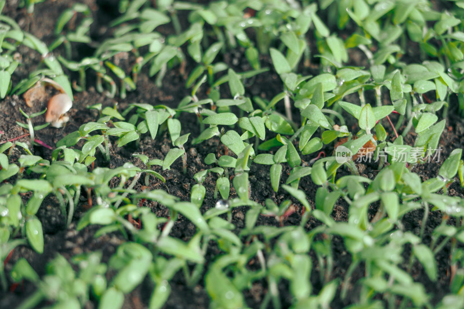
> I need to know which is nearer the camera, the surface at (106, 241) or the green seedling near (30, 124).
surface at (106, 241)
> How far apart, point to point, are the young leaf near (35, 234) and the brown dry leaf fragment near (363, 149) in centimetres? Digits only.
15
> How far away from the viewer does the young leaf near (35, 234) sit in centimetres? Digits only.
24
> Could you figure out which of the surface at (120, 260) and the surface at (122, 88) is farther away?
surface at (122, 88)
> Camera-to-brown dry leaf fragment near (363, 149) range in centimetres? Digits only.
29
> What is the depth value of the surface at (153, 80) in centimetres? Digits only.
33
